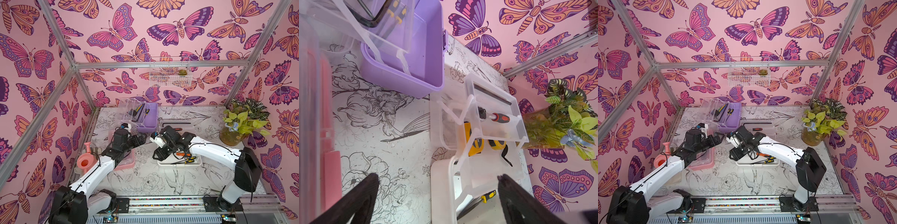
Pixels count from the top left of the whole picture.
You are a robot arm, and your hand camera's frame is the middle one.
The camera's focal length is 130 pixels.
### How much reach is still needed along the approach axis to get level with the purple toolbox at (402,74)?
5.7 inches.

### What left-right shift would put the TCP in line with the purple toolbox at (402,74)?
2.4 inches to the left.

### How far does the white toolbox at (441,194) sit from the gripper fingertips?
6.8 inches.

